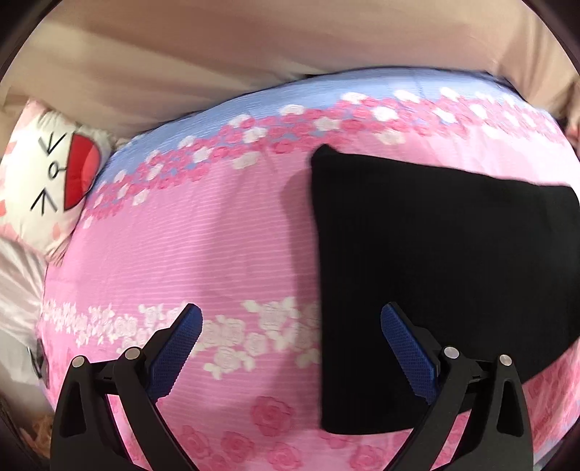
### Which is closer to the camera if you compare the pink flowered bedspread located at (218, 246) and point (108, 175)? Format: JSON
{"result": "pink flowered bedspread located at (218, 246)"}

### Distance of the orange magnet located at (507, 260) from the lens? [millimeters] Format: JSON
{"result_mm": null}

